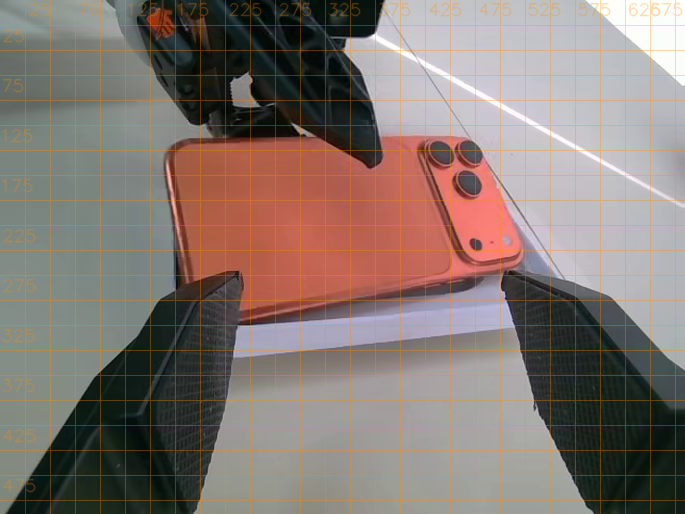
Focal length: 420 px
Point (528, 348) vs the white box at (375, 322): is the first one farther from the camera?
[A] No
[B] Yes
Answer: A
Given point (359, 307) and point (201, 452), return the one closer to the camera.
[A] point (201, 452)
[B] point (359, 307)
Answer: A
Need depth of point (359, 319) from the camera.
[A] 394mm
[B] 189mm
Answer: B
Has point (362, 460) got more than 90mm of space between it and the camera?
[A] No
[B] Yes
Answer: B
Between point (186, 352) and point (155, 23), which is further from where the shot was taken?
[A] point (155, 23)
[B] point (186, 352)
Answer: A
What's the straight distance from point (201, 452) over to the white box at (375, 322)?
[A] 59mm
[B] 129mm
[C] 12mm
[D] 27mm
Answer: B
